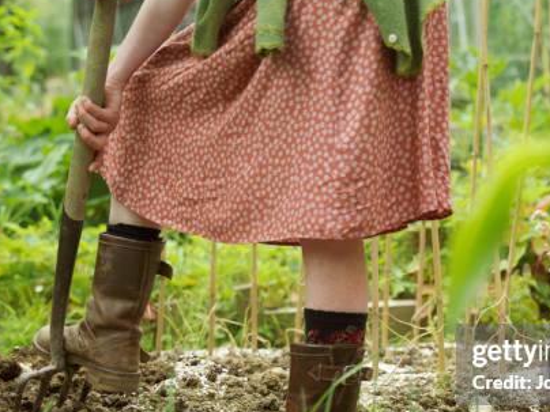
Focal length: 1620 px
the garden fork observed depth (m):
3.30
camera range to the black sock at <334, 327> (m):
3.07
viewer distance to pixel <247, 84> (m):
3.11
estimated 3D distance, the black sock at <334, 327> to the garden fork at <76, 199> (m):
0.63
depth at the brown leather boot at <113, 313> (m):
3.27
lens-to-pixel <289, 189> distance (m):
3.03
